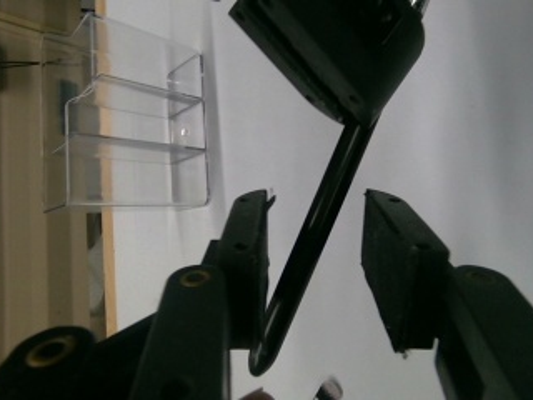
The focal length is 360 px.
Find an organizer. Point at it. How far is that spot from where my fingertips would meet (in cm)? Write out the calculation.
Where the fingertips would meet: at (309, 223), depth ≈ 11.4 cm
Organizer: at (124, 149), depth ≈ 23.8 cm
Ahead = object depth - fingertip depth = 23.8 - 11.4 = 12.4 cm
Right of the fingertips ≈ -11.2 cm
Down from the fingertips ≈ -4.1 cm
Distance = √(ahead² + right² + down²) = √(12.4² + (-11.2)² + (-4.1)²) = 17.2 cm
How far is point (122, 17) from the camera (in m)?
0.408
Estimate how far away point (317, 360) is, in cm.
20.9
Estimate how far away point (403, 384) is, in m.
0.171
